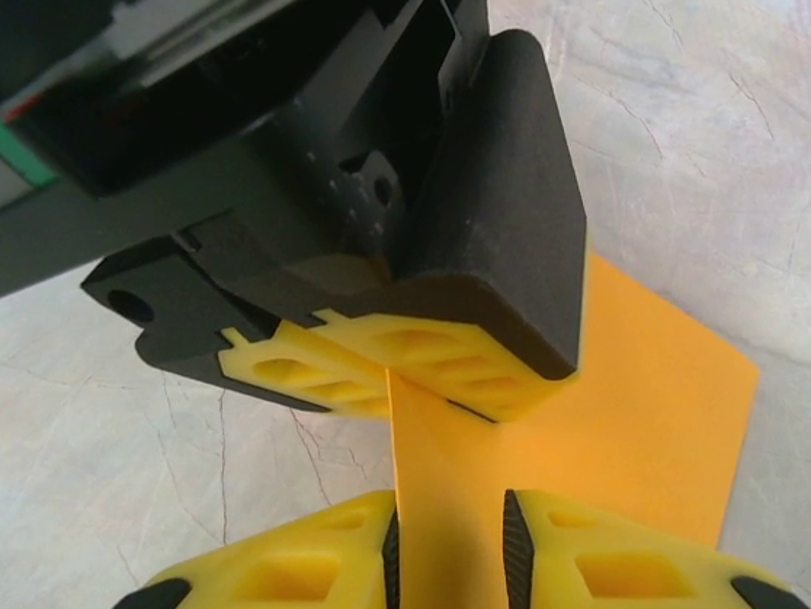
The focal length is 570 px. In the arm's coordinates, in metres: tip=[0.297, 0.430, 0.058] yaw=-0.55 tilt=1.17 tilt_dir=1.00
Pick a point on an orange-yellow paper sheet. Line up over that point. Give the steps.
Orange-yellow paper sheet: pixel (638, 441)
Spot straight below the gripper: (457, 527)
Gap right in the picture ≈ 0.047 m
Gap up in the picture ≈ 0.034 m
Picture right, in the arm's axes = (cos(yaw), sin(yaw)) = (cos(-0.55), sin(-0.55)) = (0.853, -0.523)
Picture up, in the arm's axes = (-sin(yaw), cos(yaw)) = (0.523, 0.853)
Move = gap right × picture right + gap up × picture up = 0.047 × (0.853, -0.523) + 0.034 × (0.523, 0.853) = (0.058, 0.004) m
Target = tip + move = (0.297, 0.430) + (0.058, 0.004) = (0.355, 0.434) m
Length of the move = √(0.058² + 0.004²) = 0.058 m
Already lined up (within 0.02 m)? 0.058 ≥ 0.02, so no
